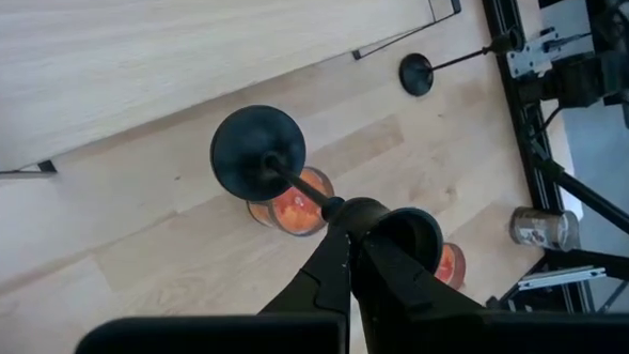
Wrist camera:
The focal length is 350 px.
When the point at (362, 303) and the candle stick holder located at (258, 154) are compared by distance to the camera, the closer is the point at (362, 303).
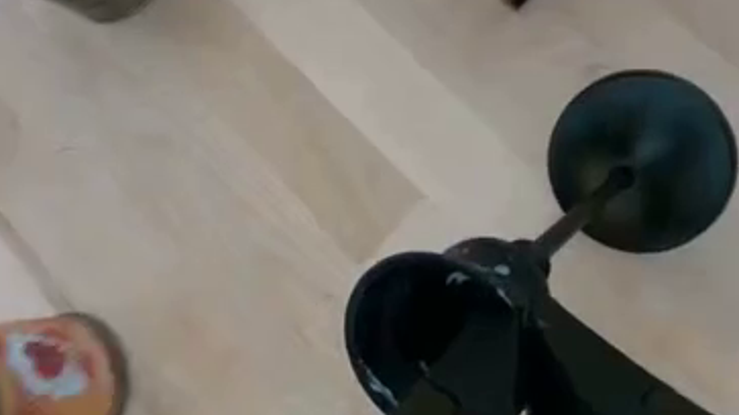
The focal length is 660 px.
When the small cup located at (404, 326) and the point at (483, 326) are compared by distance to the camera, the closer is the point at (483, 326).
